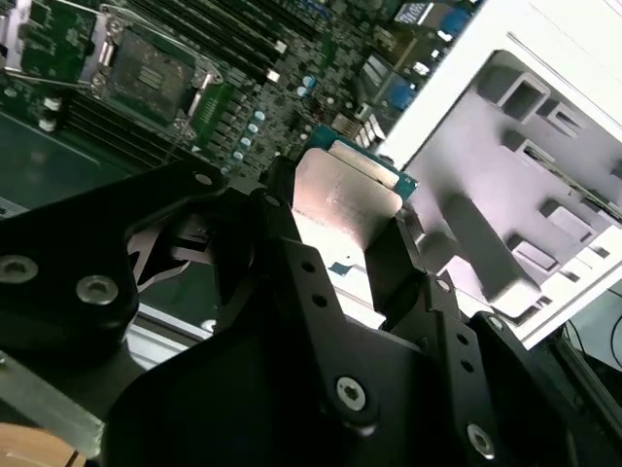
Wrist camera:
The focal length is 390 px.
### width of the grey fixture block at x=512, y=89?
About 5.1 centimetres across.

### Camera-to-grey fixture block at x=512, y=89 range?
It's about 29.5 centimetres away.

